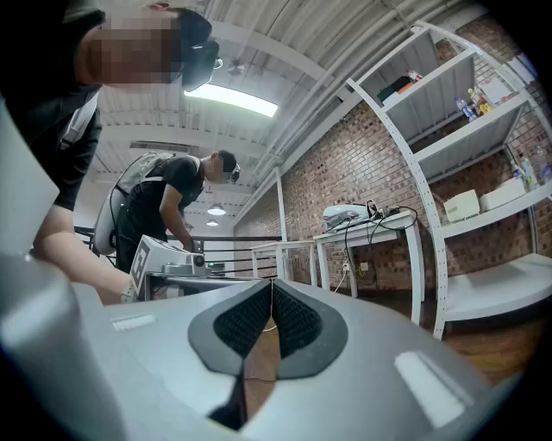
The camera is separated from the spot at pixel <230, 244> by 4.97 m.
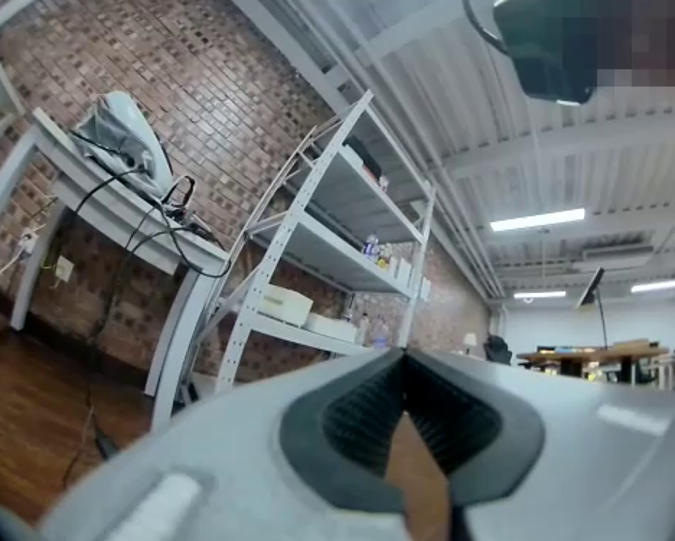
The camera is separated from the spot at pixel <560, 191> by 1.66 m.
